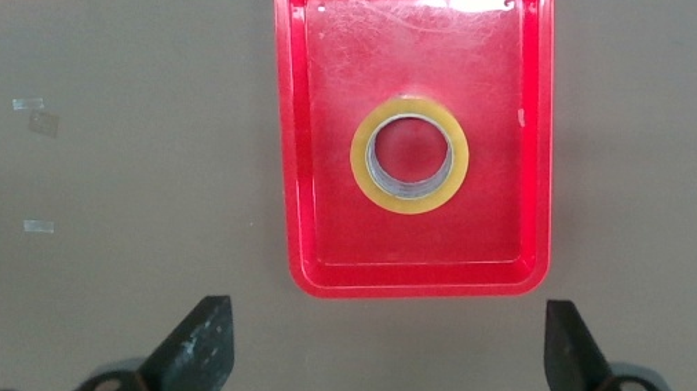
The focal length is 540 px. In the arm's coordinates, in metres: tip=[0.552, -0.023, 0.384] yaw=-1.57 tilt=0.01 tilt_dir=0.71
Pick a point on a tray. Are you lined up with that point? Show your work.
Tray: at (302, 132)
Spot straight below the gripper: (418, 137)
Error right in the picture ≈ -0.115 m
Error up in the picture ≈ 0.008 m
Picture right, in the arm's axes = (cos(yaw), sin(yaw)) = (cos(-1.57), sin(-1.57)) = (0.001, -1.000)
Picture up, in the arm's axes = (-sin(yaw), cos(yaw)) = (1.000, 0.001)
Move = error right × picture right + error up × picture up = -0.115 × (0.001, -1.000) + 0.008 × (1.000, 0.001) = (0.008, 0.115) m
Target = tip + move = (0.552, -0.023) + (0.008, 0.115) = (0.560, 0.092) m
Length of the move = √(0.008² + 0.115²) = 0.115 m
Lined up (within 0.02 m)? 0.115 ≥ 0.02, so no
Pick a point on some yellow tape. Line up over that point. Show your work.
Yellow tape: at (409, 154)
Spot straight below the gripper: (418, 137)
Error right in the picture ≈ -0.009 m
Error up in the picture ≈ -0.018 m
Picture right, in the arm's axes = (cos(yaw), sin(yaw)) = (cos(-1.57), sin(-1.57)) = (0.001, -1.000)
Picture up, in the arm's axes = (-sin(yaw), cos(yaw)) = (1.000, 0.001)
Move = error right × picture right + error up × picture up = -0.009 × (0.001, -1.000) + (-0.018) × (1.000, 0.001) = (-0.018, 0.009) m
Target = tip + move = (0.552, -0.023) + (-0.018, 0.009) = (0.534, -0.014) m
Length of the move = √((-0.018)² + 0.009²) = 0.02012 m
Already lined up (within 0.02 m)? 0.02012 ≥ 0.02, so no
